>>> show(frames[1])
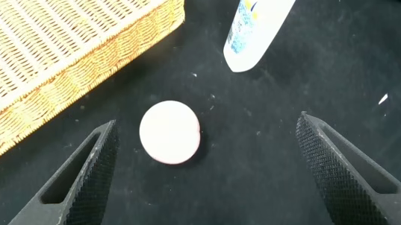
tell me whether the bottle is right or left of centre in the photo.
Right.
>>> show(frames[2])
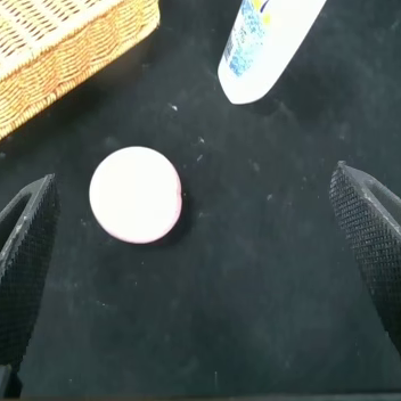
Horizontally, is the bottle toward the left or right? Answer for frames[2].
Right.
